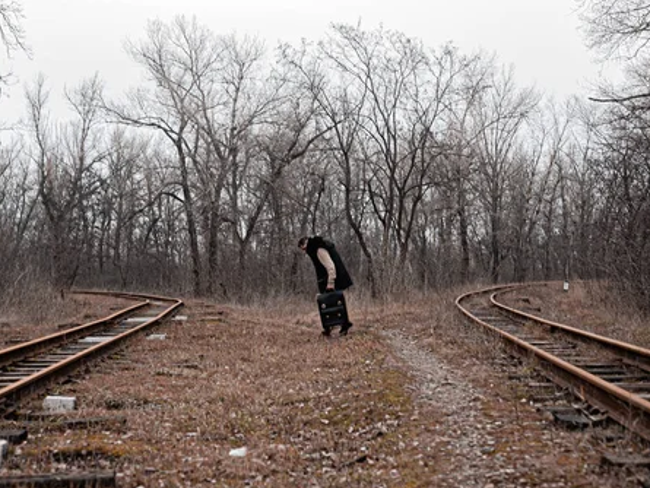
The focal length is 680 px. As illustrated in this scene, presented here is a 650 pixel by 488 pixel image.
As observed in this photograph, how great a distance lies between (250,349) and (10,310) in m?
10.2

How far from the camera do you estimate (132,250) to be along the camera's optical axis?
5139cm

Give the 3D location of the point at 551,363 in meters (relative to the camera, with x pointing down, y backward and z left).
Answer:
(1.33, -7.51, -2.53)

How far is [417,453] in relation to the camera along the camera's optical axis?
504 cm

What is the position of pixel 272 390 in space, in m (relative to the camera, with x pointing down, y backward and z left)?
(1.66, -7.63, 0.59)

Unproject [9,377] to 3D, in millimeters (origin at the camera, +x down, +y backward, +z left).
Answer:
(1510, -7644, 3564)

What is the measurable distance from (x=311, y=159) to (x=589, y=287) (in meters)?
16.2

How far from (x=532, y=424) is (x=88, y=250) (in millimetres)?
49021

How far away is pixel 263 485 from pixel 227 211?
28805 millimetres

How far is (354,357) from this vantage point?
984 cm

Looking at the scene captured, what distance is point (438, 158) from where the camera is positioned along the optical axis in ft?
93.0

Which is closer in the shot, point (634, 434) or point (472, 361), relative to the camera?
point (634, 434)

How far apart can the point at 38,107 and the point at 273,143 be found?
23.7 meters

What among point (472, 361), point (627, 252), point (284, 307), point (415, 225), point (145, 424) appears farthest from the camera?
point (415, 225)

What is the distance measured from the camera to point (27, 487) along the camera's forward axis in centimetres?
403

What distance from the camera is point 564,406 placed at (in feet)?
19.7

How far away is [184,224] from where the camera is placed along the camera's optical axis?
47925 millimetres

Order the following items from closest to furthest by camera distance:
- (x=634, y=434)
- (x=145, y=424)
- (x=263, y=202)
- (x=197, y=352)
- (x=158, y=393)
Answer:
1. (x=634, y=434)
2. (x=145, y=424)
3. (x=158, y=393)
4. (x=197, y=352)
5. (x=263, y=202)

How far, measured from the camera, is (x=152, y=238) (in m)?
52.0

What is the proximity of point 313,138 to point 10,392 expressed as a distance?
23.5 meters

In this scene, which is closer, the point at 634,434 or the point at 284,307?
the point at 634,434

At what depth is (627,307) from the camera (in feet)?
49.5

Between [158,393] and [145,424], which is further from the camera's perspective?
[158,393]
